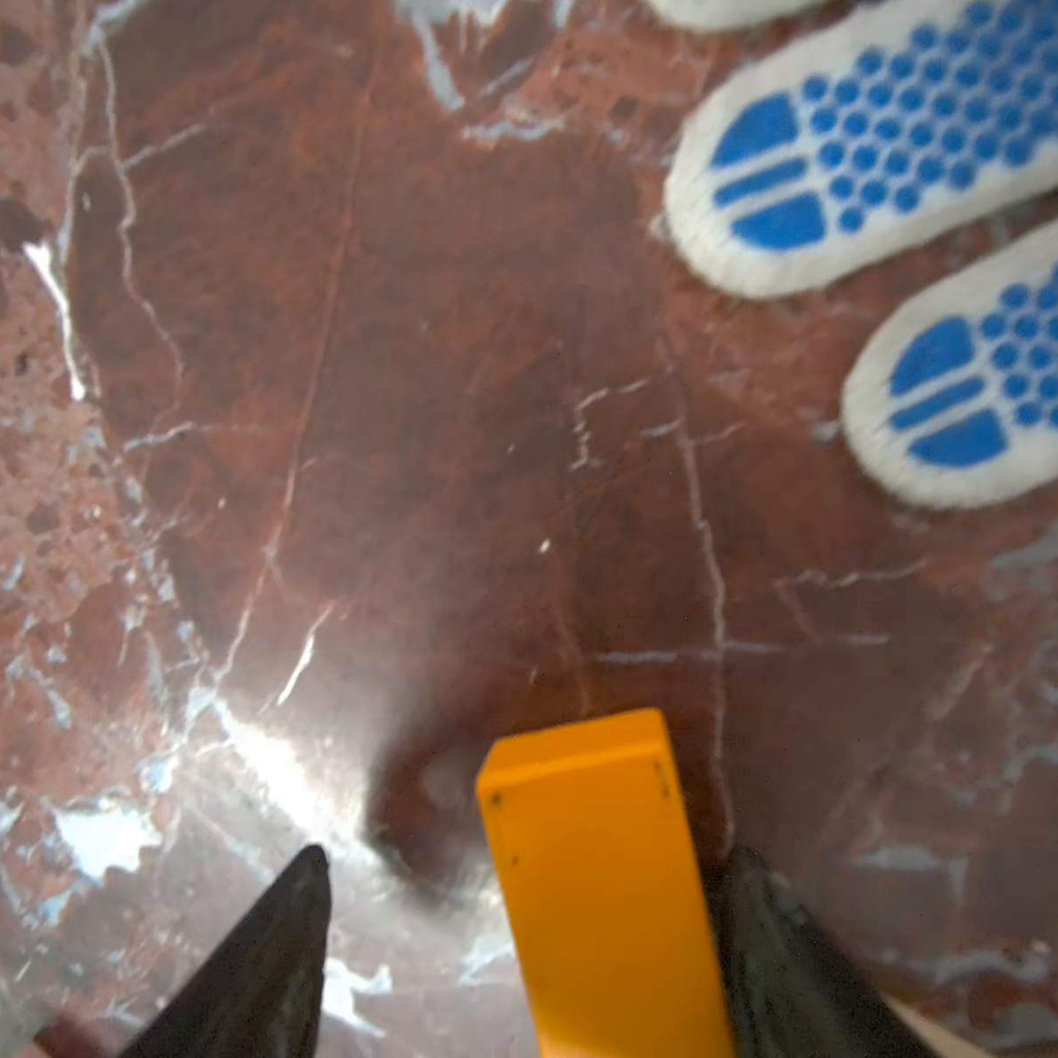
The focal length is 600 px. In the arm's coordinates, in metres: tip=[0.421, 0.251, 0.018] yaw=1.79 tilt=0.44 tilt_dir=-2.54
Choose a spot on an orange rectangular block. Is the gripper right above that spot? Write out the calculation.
Orange rectangular block: at (600, 879)
Going straight down, the gripper lands at: (512, 875)
Offset right in the picture ~ 0.013 m
Offset up in the picture ~ 0.004 m
Picture right, in the arm's axes = (cos(yaw), sin(yaw)) = (cos(1.79), sin(1.79)) = (-0.217, 0.976)
Picture up, in the arm's axes = (-sin(yaw), cos(yaw)) = (-0.976, -0.217)
Move = offset right * picture right + offset up * picture up = 0.013 * (-0.217, 0.976) + 0.004 * (-0.976, -0.217) = (-0.007, 0.012) m
New position = tip + move = (0.421, 0.251) + (-0.007, 0.012) = (0.414, 0.263) m
Length of the move = sqrt((-0.007)**2 + 0.012**2) = 0.014 m
Lined up (within 0.02 m)? 0.014 < 0.02, so yes
